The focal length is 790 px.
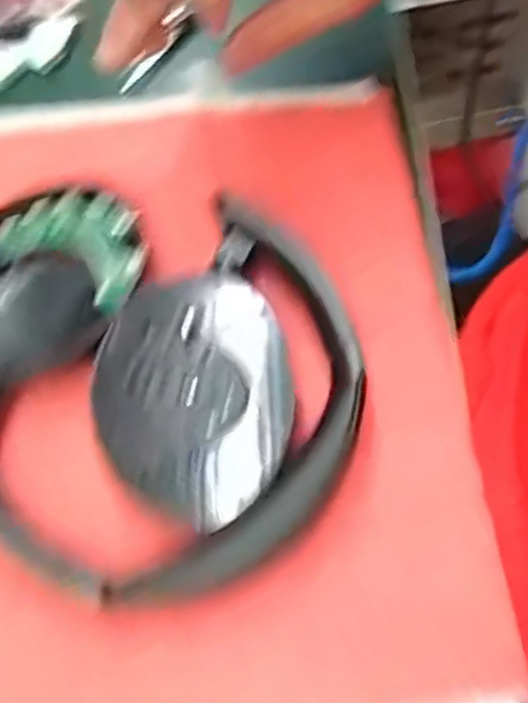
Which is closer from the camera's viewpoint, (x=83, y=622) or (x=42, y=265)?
(x=83, y=622)

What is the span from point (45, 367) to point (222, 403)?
71 millimetres

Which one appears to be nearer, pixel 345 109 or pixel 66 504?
pixel 66 504

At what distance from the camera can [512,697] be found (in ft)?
0.879

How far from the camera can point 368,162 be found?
13.86 inches

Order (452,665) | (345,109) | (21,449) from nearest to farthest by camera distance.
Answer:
(452,665), (21,449), (345,109)

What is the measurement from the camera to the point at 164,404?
11.24 inches

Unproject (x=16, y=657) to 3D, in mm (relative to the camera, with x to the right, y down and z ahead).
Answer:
(-82, 101, 272)

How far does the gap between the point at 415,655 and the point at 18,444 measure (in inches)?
6.24

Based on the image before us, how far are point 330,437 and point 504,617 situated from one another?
85 mm

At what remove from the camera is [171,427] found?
0.283 m

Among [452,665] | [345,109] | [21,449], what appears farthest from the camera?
[345,109]

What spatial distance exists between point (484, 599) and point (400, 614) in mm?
29

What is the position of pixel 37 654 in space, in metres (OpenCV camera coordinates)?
(-0.075, 0.100, 0.273)

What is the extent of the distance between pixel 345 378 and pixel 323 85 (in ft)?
0.530

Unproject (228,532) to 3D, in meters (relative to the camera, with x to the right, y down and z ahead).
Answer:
(-0.012, 0.061, 0.273)

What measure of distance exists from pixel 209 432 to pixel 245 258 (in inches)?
2.90

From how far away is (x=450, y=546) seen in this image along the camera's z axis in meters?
0.283

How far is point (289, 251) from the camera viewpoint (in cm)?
31.9

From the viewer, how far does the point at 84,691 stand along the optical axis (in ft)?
0.885

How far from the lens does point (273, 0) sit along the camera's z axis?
292 millimetres

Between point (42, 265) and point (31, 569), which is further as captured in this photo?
point (42, 265)

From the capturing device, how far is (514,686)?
0.876 feet
